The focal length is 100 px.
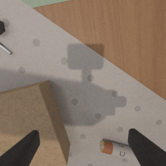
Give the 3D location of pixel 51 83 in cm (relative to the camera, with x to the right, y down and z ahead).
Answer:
(-5.0, 0.1, 15.8)

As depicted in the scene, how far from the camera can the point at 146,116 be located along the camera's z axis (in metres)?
0.170

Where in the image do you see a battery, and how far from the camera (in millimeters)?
(117,150), 165 millimeters

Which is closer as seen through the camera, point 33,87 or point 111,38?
point 33,87

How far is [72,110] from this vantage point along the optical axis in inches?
6.60

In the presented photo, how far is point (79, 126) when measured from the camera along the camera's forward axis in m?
0.174

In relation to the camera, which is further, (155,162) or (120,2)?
(120,2)

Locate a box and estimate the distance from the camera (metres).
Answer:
(33, 116), 0.128 metres

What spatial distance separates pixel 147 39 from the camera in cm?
14.5

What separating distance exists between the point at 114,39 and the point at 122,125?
0.142 m

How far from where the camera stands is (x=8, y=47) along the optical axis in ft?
0.480

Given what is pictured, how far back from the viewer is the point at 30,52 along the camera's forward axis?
148mm

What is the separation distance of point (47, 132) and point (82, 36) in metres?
0.140

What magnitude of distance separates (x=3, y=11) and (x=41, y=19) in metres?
0.052

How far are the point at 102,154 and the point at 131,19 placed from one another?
230mm

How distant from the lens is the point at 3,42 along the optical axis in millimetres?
145

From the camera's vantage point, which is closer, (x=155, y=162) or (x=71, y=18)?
(x=155, y=162)

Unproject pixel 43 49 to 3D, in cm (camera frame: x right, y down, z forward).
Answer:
(-5.8, -4.8, 14.7)

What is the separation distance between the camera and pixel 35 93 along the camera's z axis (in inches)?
4.79
